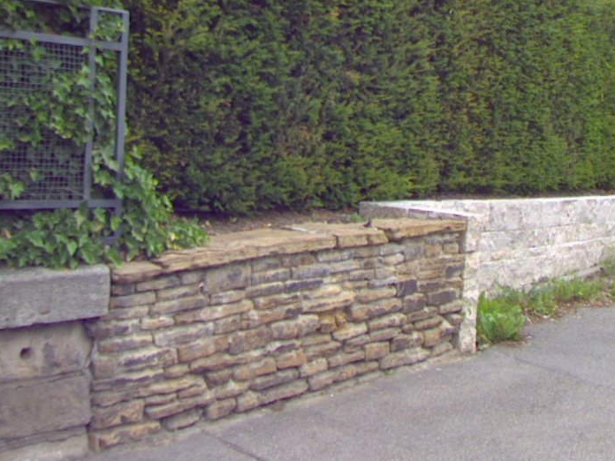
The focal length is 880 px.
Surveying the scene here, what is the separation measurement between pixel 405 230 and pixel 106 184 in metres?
1.88

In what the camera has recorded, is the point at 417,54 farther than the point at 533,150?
No

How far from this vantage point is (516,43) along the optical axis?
7.79 metres

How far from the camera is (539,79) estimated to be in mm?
8173

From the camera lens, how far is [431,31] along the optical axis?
21.9ft

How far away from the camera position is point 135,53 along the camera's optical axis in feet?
14.3

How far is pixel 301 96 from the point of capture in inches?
213

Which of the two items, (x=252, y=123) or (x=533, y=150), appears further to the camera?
(x=533, y=150)

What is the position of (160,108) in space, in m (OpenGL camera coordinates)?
(-0.78, 0.62, -4.55)

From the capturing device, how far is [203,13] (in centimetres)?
465

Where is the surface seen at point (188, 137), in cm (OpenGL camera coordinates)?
(-65, 48, -468)

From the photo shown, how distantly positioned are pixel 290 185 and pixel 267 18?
0.97 meters

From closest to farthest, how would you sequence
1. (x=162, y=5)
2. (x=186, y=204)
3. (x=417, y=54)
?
(x=162, y=5), (x=186, y=204), (x=417, y=54)

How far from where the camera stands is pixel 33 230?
3376 mm

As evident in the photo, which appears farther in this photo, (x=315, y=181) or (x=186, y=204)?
(x=315, y=181)

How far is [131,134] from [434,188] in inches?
122

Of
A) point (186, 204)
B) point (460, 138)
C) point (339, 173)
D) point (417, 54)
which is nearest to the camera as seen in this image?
point (186, 204)

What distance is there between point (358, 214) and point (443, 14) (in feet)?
6.71

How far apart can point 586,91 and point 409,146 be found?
349 cm

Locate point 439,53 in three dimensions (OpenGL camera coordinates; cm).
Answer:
(103, 134, -687)

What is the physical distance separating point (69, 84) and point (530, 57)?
17.8 ft

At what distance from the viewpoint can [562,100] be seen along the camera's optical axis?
8623mm

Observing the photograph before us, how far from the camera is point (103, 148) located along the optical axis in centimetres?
426
